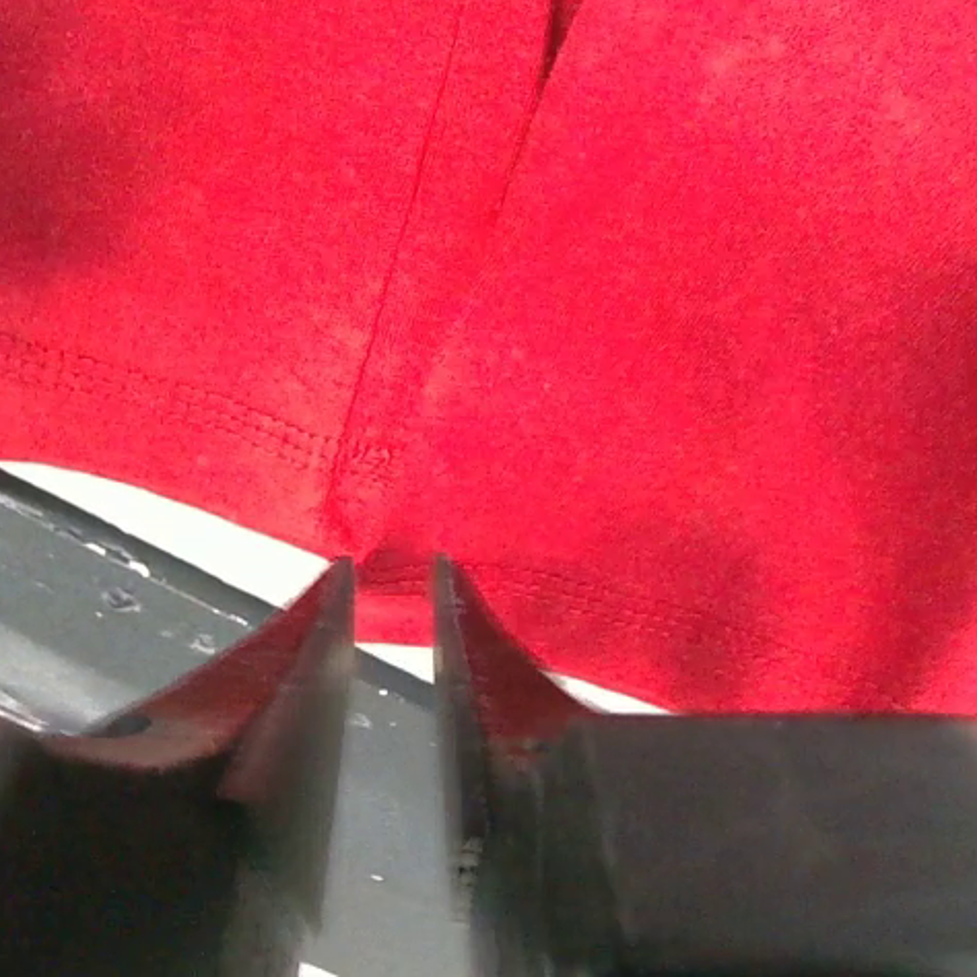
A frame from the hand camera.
The fingertips would draw even with the red cloth at pixel (639, 301) after a forward move of 1.2 in.
The side-to-side move that centers the gripper on the red cloth at pixel (639, 301) is 1.7 in to the right.
